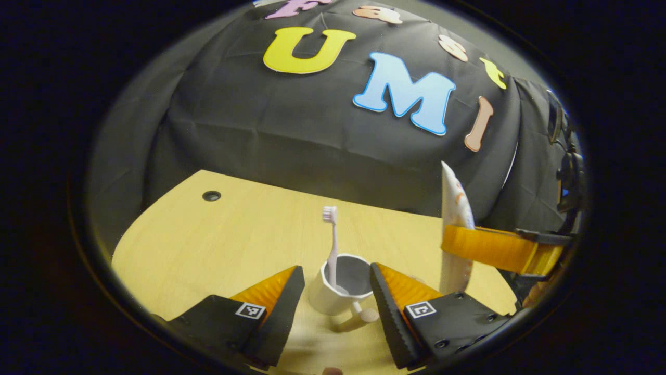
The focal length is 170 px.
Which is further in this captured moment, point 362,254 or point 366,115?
point 366,115

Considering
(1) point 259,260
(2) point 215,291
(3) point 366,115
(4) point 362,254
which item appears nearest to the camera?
(2) point 215,291

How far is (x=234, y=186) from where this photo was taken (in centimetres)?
48.2

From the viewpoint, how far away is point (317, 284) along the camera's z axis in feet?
0.652

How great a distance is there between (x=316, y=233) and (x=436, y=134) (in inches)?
23.74

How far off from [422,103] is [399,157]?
261mm

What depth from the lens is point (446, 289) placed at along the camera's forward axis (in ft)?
0.352

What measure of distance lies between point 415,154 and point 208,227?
708 mm

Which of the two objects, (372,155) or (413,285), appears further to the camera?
(372,155)

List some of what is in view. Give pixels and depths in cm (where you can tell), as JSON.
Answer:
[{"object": "pale pink toothbrush", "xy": [332, 265], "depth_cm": 19.5}, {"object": "white cup", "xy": [333, 297], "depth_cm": 17.7}, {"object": "white toothpaste tube", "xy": [453, 208]}, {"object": "wooden desktop", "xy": [223, 245], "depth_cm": 26.5}]

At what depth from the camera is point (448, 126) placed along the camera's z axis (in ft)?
1.710

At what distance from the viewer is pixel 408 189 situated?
0.638 m

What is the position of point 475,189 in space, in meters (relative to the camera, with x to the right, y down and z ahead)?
(0.655, -0.017, 0.567)

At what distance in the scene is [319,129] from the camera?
1.630 ft

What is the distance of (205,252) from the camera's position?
226 mm

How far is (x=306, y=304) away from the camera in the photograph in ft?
0.715

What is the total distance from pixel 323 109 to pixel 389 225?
0.489m

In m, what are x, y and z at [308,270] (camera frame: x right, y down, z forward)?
(-0.050, 0.170, 0.286)
